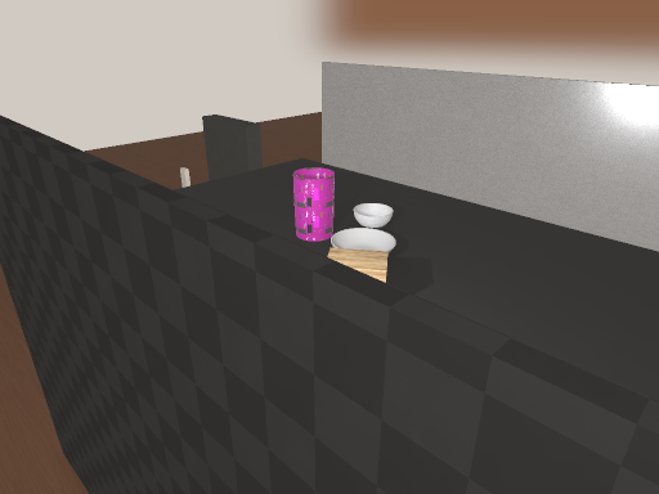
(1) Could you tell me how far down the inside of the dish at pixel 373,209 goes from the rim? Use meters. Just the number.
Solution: 0.032
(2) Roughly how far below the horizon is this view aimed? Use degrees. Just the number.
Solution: 25
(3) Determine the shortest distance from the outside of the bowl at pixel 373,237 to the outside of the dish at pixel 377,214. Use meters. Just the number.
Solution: 0.067
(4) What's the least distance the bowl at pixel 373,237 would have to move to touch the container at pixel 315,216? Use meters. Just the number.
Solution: 0.038
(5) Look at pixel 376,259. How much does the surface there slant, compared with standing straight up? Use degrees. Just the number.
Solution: 90
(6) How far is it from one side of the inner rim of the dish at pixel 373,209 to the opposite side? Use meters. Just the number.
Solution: 0.093
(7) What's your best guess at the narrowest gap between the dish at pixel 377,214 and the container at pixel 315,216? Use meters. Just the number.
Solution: 0.068
